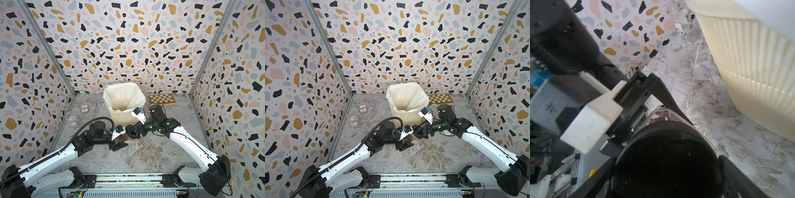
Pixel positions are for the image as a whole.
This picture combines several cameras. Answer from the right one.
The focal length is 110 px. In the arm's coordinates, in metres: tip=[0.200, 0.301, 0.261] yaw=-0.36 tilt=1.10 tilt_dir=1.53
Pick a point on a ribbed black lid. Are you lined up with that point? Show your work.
Ribbed black lid: at (666, 162)
Where the gripper would land, going straight down: (669, 161)
Error right in the picture ≈ 0.008 m (measured parallel to the ground, though from here the point appears left of the landing spot)
Error up in the picture ≈ -0.001 m
Picture right, in the arm's axes = (cos(yaw), sin(yaw)) = (cos(-0.36), sin(-0.36)) = (0.936, -0.352)
Picture up, in the arm's axes = (-sin(yaw), cos(yaw)) = (0.352, 0.936)
Move = error right × picture right + error up × picture up = 0.008 × (0.936, -0.352) + (-0.001) × (0.352, 0.936) = (0.007, -0.004) m
New position = tip + move = (0.200, 0.301) + (0.007, -0.004) = (0.207, 0.297) m
Length of the move = √(0.007² + (-0.004)²) = 0.008 m
Lined up (within 0.02 m)? 0.008 < 0.02, so yes
